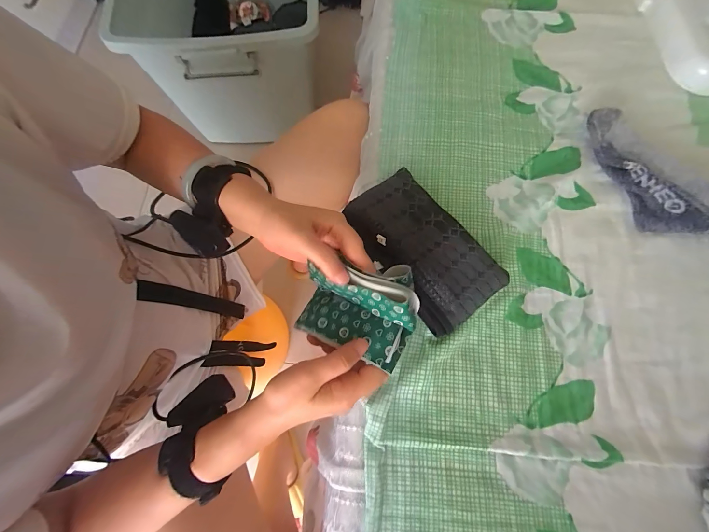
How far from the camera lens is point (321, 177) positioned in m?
0.444

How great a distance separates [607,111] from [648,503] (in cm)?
44.2

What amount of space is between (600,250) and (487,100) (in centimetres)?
25.1

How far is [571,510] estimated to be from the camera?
308mm

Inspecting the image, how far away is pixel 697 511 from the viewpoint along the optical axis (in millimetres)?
308

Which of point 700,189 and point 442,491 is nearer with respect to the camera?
point 442,491

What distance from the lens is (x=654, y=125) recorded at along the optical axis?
16.82 inches

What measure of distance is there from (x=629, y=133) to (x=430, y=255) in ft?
1.022

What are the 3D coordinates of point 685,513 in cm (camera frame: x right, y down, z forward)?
(33.5, 25.1, 30.9)

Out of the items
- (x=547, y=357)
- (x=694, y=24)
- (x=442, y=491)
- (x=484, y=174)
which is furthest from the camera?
(x=694, y=24)

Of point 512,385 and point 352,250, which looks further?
point 512,385

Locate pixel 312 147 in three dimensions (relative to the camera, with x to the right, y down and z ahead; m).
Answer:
(-0.062, -0.172, 0.441)

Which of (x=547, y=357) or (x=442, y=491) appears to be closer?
(x=442, y=491)

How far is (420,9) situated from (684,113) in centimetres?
40.9

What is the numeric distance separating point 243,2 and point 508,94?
925mm

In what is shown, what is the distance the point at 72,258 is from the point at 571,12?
71.8 cm

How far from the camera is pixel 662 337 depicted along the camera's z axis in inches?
14.09

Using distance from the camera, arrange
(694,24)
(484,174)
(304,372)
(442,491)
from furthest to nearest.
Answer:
(694,24)
(484,174)
(442,491)
(304,372)

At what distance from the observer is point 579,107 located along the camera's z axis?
437 millimetres

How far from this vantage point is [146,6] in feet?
2.917

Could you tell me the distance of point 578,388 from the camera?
0.343 meters

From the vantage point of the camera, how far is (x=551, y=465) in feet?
1.051

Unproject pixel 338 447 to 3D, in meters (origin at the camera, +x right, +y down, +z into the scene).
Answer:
(-0.018, 0.203, 0.341)
